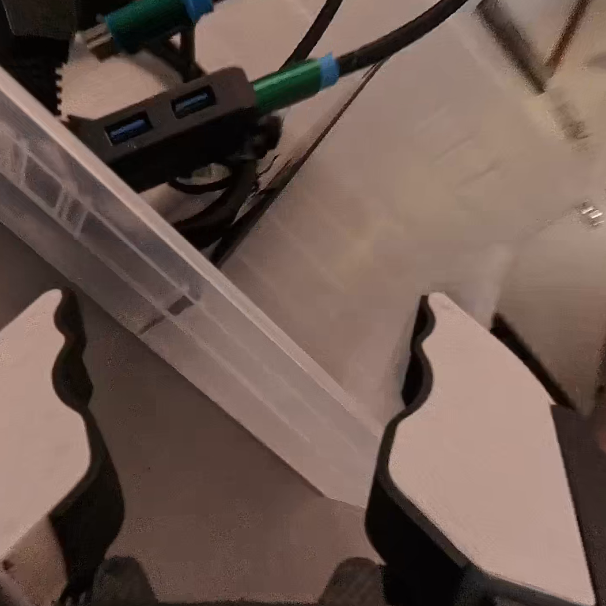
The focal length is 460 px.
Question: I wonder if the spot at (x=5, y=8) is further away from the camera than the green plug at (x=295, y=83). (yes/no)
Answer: No.

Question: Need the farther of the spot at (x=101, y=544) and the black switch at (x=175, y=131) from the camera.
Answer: The black switch at (x=175, y=131).

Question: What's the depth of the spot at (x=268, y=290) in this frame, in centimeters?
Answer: 26.2 cm.

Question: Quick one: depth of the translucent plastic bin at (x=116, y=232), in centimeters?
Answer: 13.6 cm.

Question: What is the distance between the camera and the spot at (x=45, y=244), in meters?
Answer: 0.178 m.

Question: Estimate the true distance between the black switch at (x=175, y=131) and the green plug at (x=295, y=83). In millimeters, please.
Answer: 45 mm.

